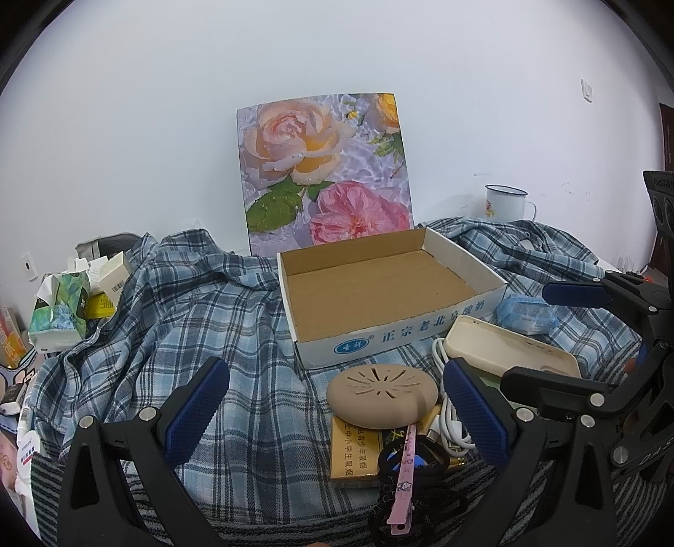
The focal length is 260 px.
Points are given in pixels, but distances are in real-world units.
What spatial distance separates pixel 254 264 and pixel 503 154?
2.237 feet

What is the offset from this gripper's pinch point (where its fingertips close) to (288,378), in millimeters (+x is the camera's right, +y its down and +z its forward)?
(-40, 45, 76)

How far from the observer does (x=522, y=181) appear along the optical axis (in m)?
0.57

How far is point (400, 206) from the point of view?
0.44 metres

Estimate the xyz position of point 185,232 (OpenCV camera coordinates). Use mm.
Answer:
(-272, -92, 402)

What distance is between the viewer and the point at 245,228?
0.51 meters

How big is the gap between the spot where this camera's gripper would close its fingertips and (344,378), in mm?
64

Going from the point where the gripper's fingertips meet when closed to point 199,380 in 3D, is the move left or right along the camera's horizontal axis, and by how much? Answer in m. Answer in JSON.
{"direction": "left", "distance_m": 0.051}

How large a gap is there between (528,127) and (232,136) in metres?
0.80

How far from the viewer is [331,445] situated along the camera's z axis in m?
0.15

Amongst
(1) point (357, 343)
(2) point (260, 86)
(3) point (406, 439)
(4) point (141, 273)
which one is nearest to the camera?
(3) point (406, 439)

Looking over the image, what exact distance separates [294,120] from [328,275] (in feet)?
0.95

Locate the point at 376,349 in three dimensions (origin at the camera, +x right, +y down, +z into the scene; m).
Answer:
(0.037, 0.061, 0.235)

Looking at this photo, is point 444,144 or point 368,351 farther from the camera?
point 444,144

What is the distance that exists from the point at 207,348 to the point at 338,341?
0.487 feet

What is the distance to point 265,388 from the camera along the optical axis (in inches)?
8.24

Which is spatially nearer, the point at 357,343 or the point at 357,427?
the point at 357,427

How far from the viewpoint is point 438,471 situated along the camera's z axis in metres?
0.11

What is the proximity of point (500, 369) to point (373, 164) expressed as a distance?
1.259 ft

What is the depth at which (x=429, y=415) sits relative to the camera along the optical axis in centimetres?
16.0

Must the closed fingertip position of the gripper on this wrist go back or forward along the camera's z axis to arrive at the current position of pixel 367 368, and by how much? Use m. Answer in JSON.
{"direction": "forward", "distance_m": 0.062}

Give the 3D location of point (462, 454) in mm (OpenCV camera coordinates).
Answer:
(79, 107, 122)

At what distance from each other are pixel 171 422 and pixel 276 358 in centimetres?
17.0

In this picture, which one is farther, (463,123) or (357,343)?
(463,123)

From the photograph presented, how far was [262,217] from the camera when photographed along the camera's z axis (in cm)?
42.8

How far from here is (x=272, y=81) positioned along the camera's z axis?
38.4cm

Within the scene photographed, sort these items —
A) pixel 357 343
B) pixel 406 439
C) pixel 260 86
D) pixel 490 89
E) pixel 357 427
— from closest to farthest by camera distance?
pixel 406 439
pixel 357 427
pixel 357 343
pixel 260 86
pixel 490 89
